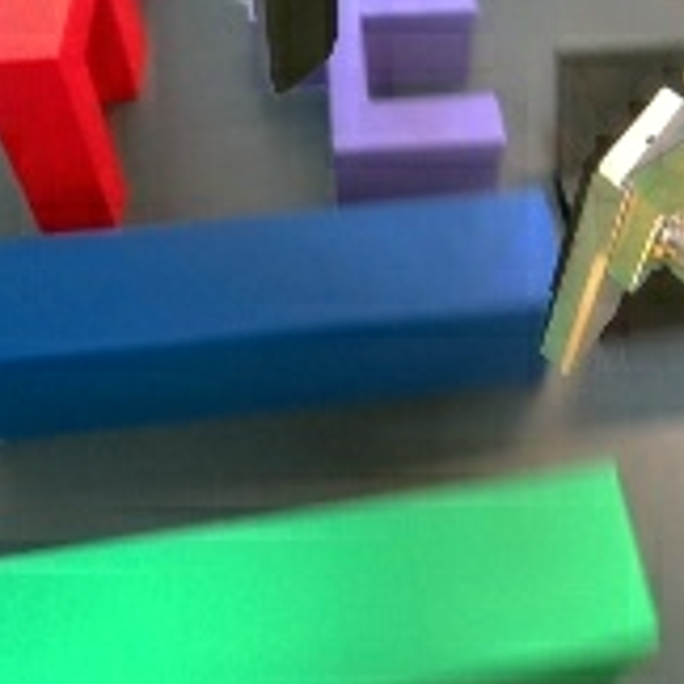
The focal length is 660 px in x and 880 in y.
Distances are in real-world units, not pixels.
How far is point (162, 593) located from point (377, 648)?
0.056 meters

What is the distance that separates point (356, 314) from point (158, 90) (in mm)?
158

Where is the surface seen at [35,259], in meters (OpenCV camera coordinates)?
(-0.100, -0.020, 0.220)

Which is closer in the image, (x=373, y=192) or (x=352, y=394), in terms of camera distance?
(x=352, y=394)

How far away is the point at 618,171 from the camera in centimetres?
11.0

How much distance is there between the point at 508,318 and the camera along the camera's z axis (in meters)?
0.213

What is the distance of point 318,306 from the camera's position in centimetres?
21.1

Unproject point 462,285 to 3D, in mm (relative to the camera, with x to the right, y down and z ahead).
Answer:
(39, -14, 213)

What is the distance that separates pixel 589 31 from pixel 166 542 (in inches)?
10.87

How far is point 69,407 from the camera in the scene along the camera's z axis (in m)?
0.225

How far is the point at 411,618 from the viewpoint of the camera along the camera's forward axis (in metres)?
0.169

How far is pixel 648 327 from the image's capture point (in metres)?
0.242

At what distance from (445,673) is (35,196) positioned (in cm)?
19.9

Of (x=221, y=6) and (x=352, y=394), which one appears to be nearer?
(x=352, y=394)

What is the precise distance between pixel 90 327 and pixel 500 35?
225 mm

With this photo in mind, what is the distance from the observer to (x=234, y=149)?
293 millimetres

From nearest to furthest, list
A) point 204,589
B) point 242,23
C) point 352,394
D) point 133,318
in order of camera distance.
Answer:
1. point 204,589
2. point 133,318
3. point 352,394
4. point 242,23

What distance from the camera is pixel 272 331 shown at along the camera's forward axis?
0.207m

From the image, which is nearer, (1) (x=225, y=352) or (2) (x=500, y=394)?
(1) (x=225, y=352)

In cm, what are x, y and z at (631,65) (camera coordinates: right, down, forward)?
(12.0, -8.6, 26.3)

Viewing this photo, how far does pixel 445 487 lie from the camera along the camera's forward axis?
0.223m

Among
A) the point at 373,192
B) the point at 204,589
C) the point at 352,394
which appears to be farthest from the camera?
the point at 373,192
